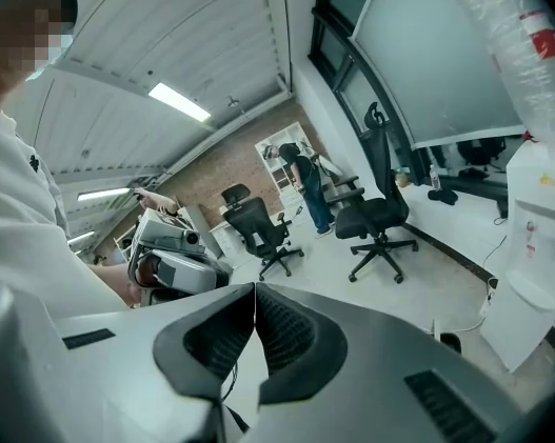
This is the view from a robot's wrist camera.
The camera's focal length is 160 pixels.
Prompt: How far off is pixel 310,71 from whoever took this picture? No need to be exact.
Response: 6 feet.

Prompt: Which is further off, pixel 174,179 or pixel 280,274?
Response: Pixel 174,179.

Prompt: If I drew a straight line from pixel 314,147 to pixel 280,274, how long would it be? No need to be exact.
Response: 8 feet.

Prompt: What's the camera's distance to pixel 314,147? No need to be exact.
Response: 10 feet.

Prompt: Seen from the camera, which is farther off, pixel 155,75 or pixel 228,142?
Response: Pixel 228,142.

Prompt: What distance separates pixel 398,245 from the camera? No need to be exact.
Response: 4 feet.

